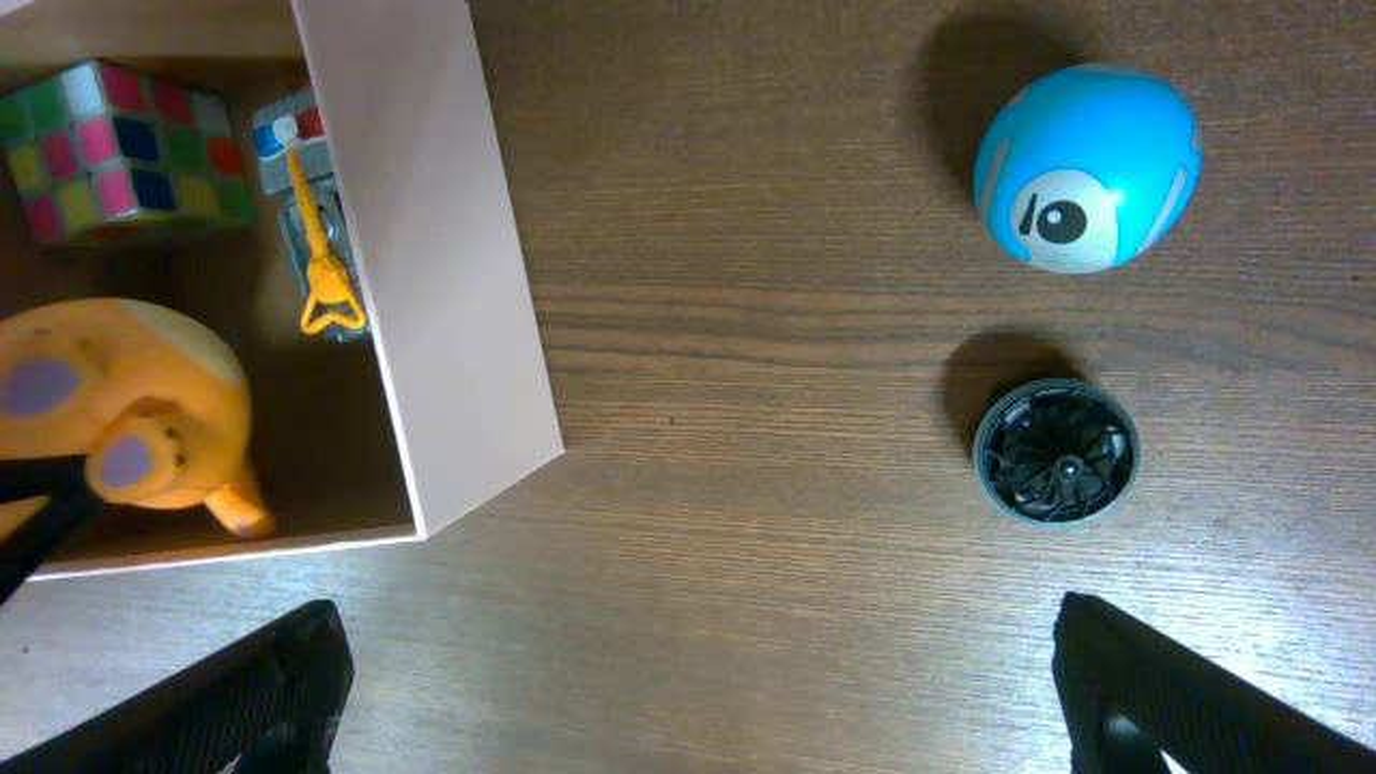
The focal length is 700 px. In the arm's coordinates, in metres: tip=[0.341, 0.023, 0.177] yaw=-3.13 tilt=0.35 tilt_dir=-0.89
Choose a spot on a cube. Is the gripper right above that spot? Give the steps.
Cube: pixel (117, 136)
Spot straight below the gripper: (790, 402)
Offset right in the image ≈ -0.249 m
Offset up in the image ≈ 0.100 m
Image right, in the arm's axes = (cos(yaw), sin(yaw)) = (cos(-3.13), sin(-3.13)) = (-1.000, -0.012)
Image up, in the arm's axes = (-sin(yaw), cos(yaw)) = (0.012, -1.000)
Move = offset right · image right + offset up · image up = -0.249 · (-1.000, -0.012) + 0.100 · (0.012, -1.000) = (0.250, -0.097) m
New position = tip + move = (0.341, 0.023) + (0.250, -0.097) = (0.591, -0.074) m
Length of the move = √(0.250² + (-0.097)²) = 0.268 m
Lined up (within 0.02 m)? 0.268 ≥ 0.02, so no
